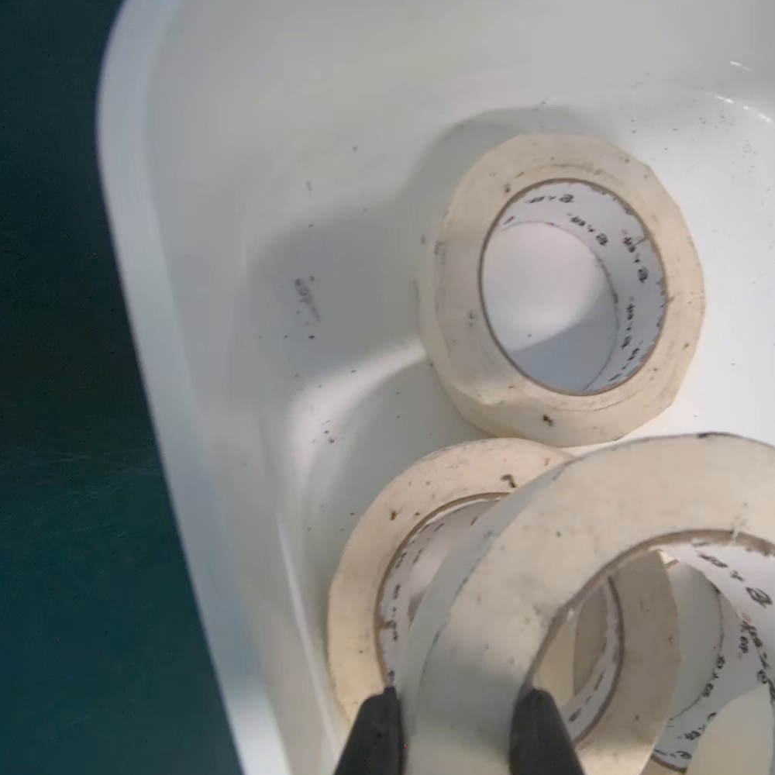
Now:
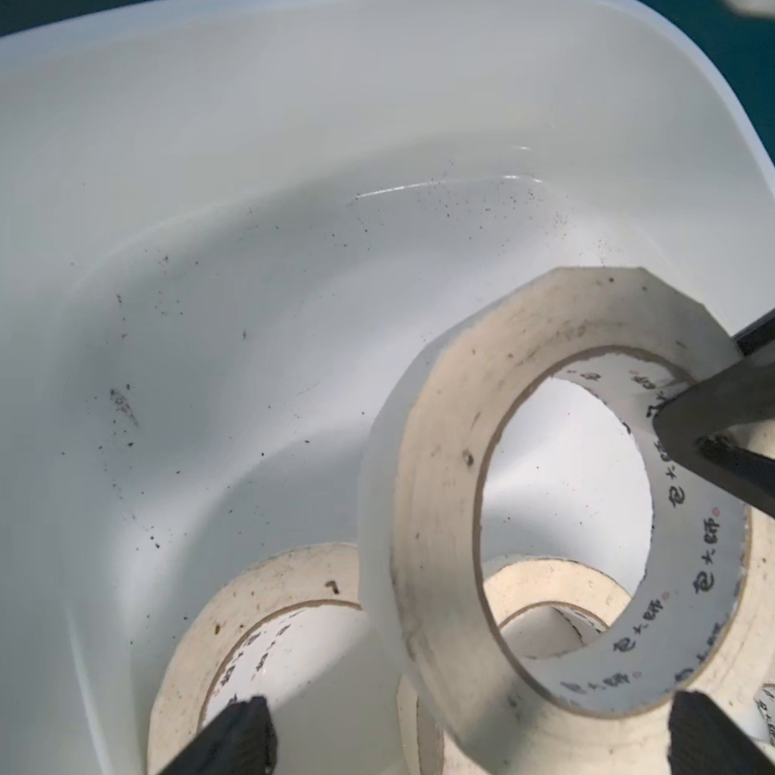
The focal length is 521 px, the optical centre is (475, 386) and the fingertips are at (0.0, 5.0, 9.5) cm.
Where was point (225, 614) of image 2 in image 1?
[400, 502]
